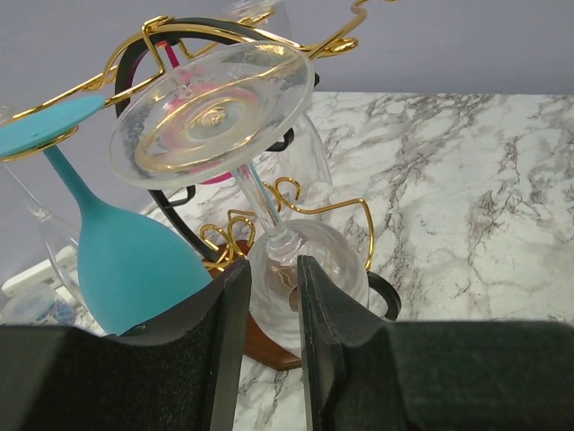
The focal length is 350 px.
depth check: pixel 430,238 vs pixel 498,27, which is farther pixel 498,27
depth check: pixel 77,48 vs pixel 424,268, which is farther pixel 77,48
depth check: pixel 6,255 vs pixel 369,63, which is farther pixel 369,63
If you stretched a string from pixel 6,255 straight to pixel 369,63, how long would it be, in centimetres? 77.8
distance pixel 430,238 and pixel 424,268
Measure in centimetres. 4.7
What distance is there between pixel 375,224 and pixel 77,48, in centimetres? 50.5
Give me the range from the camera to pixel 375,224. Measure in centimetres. 45.8
